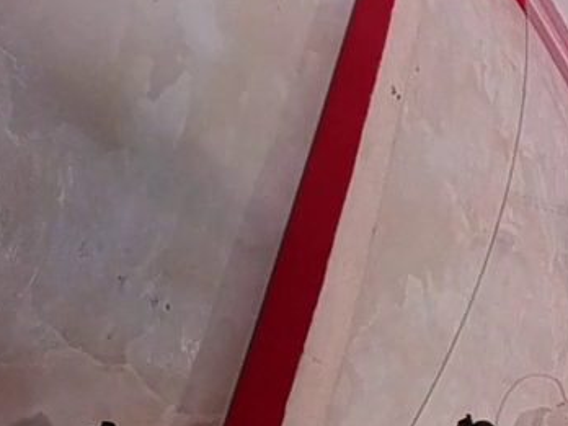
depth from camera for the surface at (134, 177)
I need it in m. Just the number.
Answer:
0.134
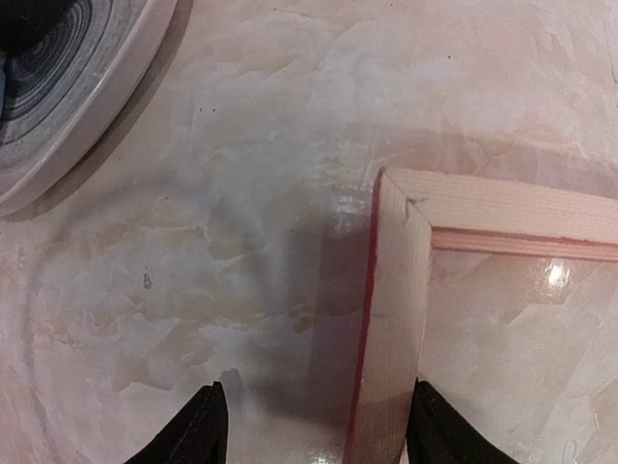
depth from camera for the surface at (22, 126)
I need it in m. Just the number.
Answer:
0.118
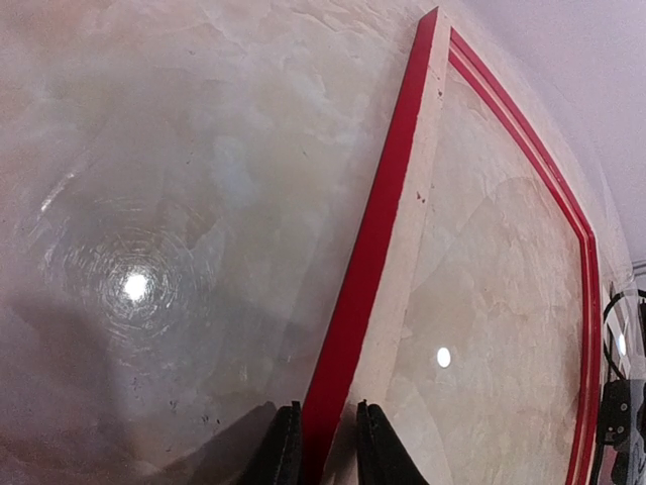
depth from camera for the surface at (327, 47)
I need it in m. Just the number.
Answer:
0.158
